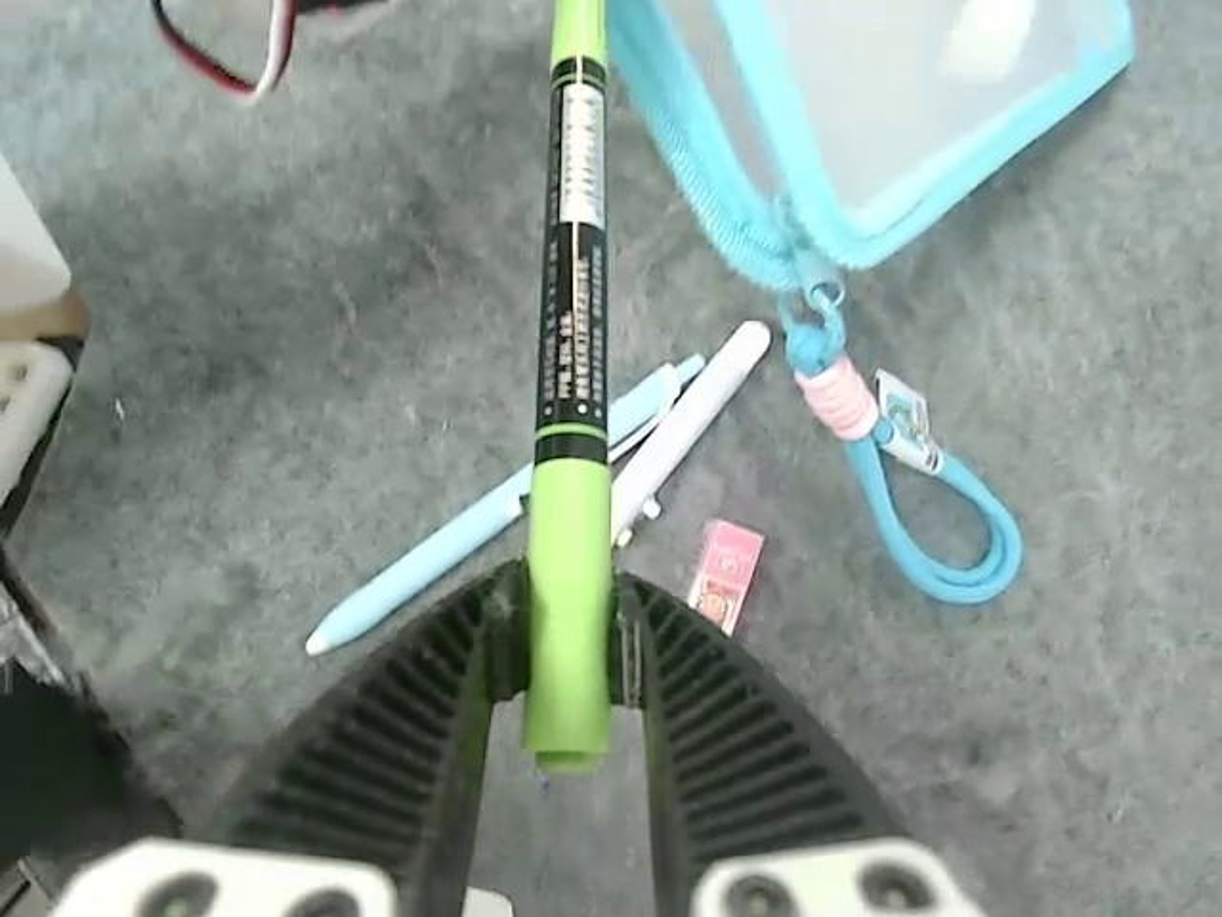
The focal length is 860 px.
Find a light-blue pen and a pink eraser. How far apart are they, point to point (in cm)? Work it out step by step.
Light-blue pen: pixel (478, 522), depth ≈ 25.6 cm
Pink eraser: pixel (726, 568), depth ≈ 26.1 cm
Difference in the image plane ≈ 7.6 cm
Depth difference = 26.1 - 25.6 = 0.5 cm
Distance = √(difference in the image plane² + depth difference²) = √(7.6² + 0.5²) = 7.6 cm
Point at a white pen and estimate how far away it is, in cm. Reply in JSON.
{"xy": [688, 423], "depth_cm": 26.7}
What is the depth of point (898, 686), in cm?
28.4
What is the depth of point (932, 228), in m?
0.295
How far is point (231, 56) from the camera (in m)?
0.256
